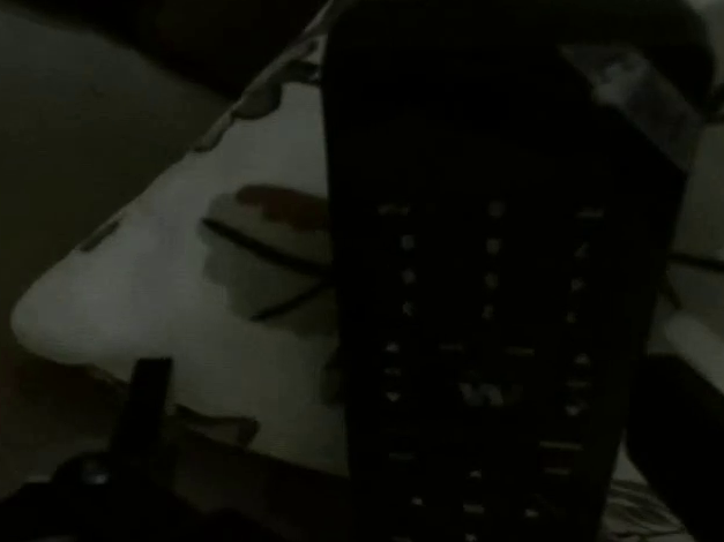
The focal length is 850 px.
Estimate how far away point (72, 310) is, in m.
0.198
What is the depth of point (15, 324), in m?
0.203
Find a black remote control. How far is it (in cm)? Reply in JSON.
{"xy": [515, 99], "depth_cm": 12.4}
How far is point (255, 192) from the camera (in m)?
0.183
